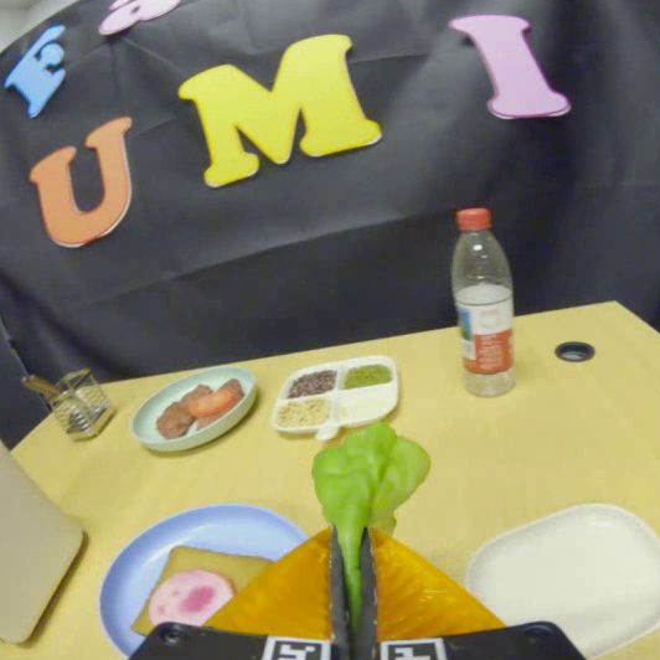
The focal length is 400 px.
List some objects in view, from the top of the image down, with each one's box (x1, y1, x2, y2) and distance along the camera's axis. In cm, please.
colorful foam letter: [179, 33, 381, 187], 57.7 cm
colorful foam letter: [29, 117, 133, 248], 69.2 cm
clear plastic bottle: [452, 208, 515, 397], 38.1 cm
white divided tray: [269, 356, 399, 439], 46.5 cm
wire basket: [46, 370, 114, 440], 53.4 cm
blue plate: [99, 504, 306, 656], 29.8 cm
bread slice: [130, 546, 272, 636], 23.8 cm
pink ham slice: [148, 569, 234, 625], 20.4 cm

